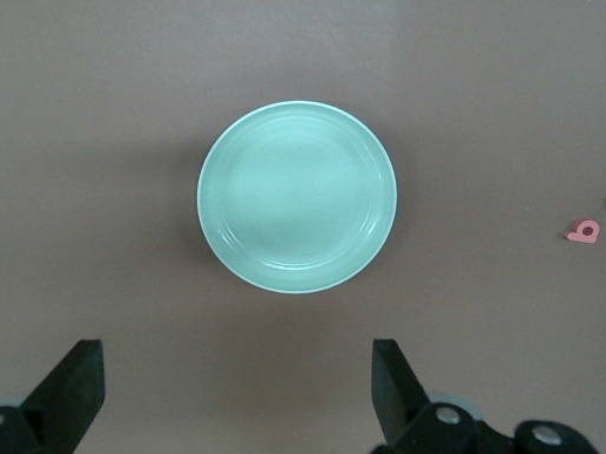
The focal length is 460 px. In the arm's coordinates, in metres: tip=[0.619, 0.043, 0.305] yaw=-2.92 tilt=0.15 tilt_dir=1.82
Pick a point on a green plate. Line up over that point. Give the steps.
Green plate: at (296, 113)
Where the gripper would land: (255, 166)
Gap right in the picture ≈ 0.041 m
Gap up in the picture ≈ 0.053 m
Picture right, in the arm's axes = (cos(yaw), sin(yaw)) = (cos(-2.92), sin(-2.92)) = (-0.976, -0.220)
Picture up, in the arm's axes = (-sin(yaw), cos(yaw)) = (0.220, -0.976)
Move = gap right × picture right + gap up × picture up = 0.041 × (-0.976, -0.220) + 0.053 × (0.220, -0.976) = (-0.028, -0.061) m
New position = tip + move = (0.619, 0.043) + (-0.028, -0.061) = (0.591, -0.018) m
Distance to move = √((-0.028)² + (-0.061)²) = 0.067 m
Lined up already (within 0.02 m)? 0.067 ≥ 0.02, so no
